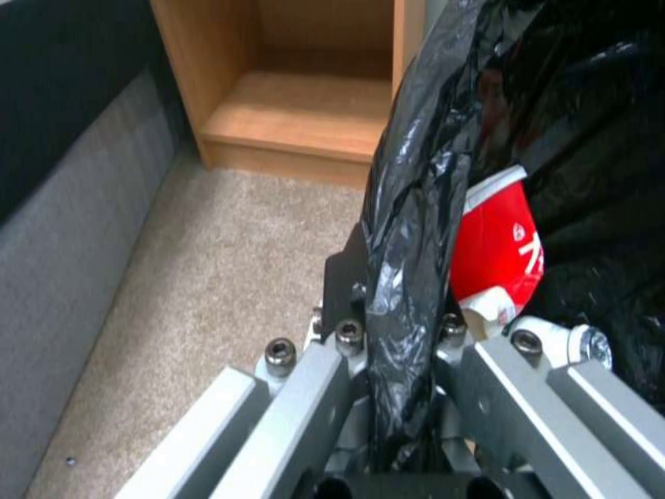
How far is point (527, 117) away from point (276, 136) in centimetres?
46.5

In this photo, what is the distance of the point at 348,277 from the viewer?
119mm

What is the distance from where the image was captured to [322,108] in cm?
62.6

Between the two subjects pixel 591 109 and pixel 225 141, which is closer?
pixel 591 109

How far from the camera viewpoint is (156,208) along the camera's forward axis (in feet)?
1.976

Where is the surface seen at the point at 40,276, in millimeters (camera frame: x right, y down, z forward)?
(-333, 18, 377)

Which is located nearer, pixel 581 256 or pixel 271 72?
pixel 581 256

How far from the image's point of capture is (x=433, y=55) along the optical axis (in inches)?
4.30

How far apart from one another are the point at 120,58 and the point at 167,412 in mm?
384

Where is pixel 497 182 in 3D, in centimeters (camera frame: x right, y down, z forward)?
(10.3, -3.4, 20.8)

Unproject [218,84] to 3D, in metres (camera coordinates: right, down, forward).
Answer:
(-0.221, -0.249, 0.648)

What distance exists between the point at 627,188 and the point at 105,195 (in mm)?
574

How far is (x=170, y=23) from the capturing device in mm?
527

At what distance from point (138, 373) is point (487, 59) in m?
0.476

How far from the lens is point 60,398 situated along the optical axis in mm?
411

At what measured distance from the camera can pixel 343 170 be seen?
57.7 centimetres

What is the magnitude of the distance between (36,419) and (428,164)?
1.605 ft

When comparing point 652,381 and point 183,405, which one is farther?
point 183,405

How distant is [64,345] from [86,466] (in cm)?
11.5

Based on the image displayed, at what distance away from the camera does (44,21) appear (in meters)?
0.366

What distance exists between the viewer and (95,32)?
1.421ft

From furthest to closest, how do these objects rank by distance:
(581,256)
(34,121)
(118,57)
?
1. (118,57)
2. (34,121)
3. (581,256)

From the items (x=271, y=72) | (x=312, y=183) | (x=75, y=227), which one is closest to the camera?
(x=75, y=227)
